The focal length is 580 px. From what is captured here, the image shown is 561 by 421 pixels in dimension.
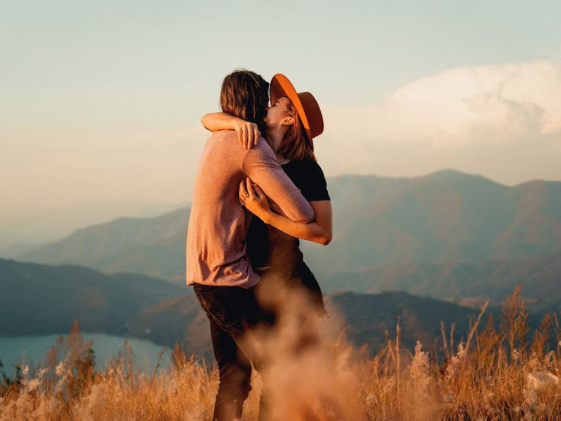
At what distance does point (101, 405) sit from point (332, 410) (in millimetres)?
1799

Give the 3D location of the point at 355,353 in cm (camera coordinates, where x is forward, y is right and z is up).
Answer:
(493, 63, -122)

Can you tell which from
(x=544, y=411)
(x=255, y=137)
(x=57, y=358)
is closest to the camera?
(x=255, y=137)

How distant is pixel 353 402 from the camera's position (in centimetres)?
369

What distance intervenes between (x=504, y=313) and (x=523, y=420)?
5.80 ft

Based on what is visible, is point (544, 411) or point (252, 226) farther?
point (544, 411)

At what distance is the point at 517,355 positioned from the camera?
173 inches

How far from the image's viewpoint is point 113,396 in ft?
13.6

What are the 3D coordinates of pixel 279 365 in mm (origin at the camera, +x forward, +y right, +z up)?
(2637, -5, -708)

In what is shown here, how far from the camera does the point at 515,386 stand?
431 centimetres

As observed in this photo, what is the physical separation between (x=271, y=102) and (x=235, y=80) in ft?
1.04

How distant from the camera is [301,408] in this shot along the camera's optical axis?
2.74 m

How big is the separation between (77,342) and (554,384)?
403cm

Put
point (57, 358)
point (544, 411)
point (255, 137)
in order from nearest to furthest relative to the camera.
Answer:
point (255, 137), point (544, 411), point (57, 358)

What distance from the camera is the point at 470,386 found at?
14.0ft

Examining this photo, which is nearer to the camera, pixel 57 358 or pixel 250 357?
pixel 250 357

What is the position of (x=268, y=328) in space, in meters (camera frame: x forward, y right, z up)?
(2.63, -0.06, -0.53)

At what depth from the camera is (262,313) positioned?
2630mm

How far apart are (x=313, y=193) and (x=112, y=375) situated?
3.00 m

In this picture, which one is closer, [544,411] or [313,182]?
[313,182]

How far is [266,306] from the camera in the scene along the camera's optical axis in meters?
2.64

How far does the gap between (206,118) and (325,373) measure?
1.31 meters

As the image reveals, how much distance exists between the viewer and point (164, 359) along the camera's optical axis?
14.6ft
